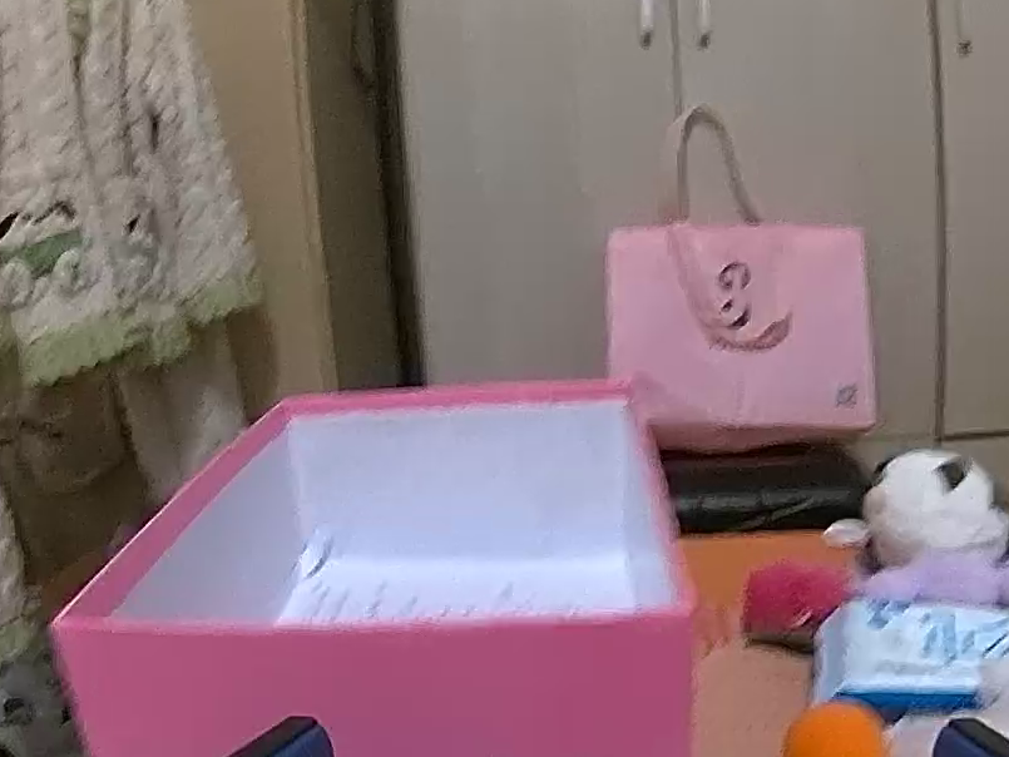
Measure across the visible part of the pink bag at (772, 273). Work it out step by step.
Real span: about 31.9 cm
Edges: (608, 286), (866, 267)
Span in the image = sqrt((866 - 608)^2 + (286 - 267)^2) = 259 px
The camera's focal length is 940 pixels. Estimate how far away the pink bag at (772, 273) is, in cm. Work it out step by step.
Depth = focal length * real span / span in the image = 940 * 31.9 / 259 = 115.8 cm
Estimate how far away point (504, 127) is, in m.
1.115
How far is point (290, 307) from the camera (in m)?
1.292
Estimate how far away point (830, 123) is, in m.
1.128
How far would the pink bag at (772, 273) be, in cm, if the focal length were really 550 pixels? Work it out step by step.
Depth = focal length * real span / span in the image = 550 * 31.9 / 259 = 67.7 cm
